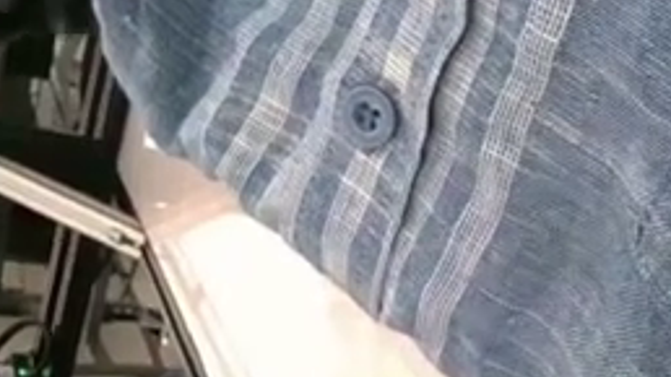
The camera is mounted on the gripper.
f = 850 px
As for pixel column 193, row 224 and pixel column 144, row 209, the farther away is pixel column 144, row 209.
The estimated depth of pixel column 32, row 81 from the camera is 76.6 centimetres.
The straight-line distance between pixel column 165, row 302 and pixel column 32, row 81 is 28.0 centimetres.
By my estimate, pixel column 81, row 11 is 28.2 centimetres from the camera.
Pixel column 144, row 170 sits 66.6 centimetres from the camera.
The 3D distance between pixel column 193, row 224 and pixel column 144, row 209 comes to 11.4 centimetres.
distance from pixel column 144, row 170 to pixel column 170, row 178 is roughly 6.5 centimetres
From the viewpoint of this photo, pixel column 165, row 302 is 58.2 centimetres away.
